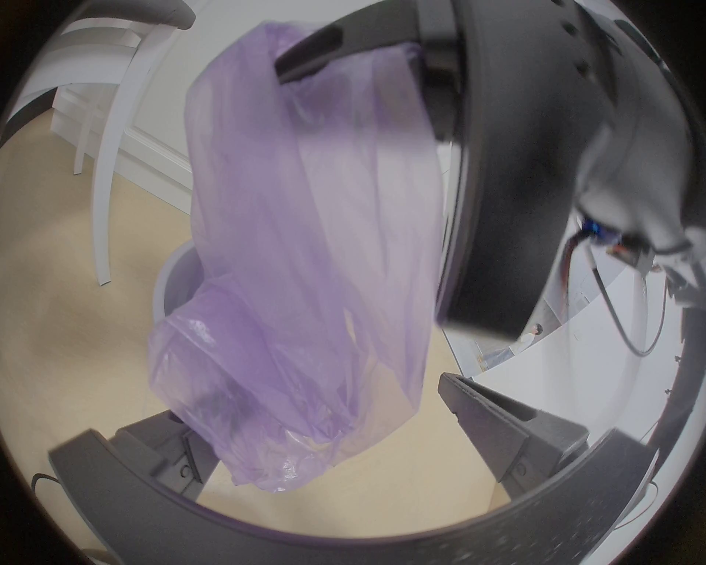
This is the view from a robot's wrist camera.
Distance of the surface at column 183, row 204 from the lens?

38.5 cm.

